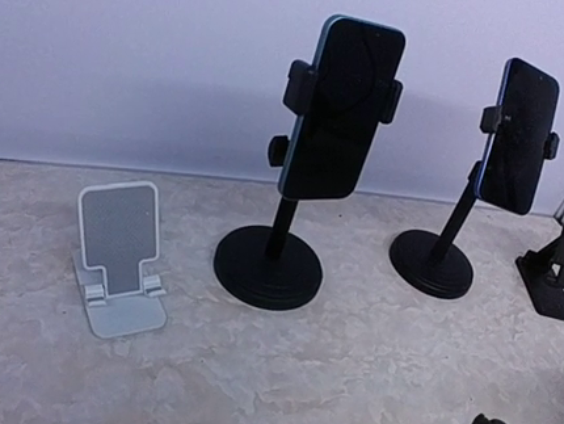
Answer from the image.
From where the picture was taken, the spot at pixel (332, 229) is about 0.57 m away.
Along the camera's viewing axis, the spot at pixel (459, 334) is 0.47 m out.
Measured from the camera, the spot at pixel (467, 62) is 0.60 m away.
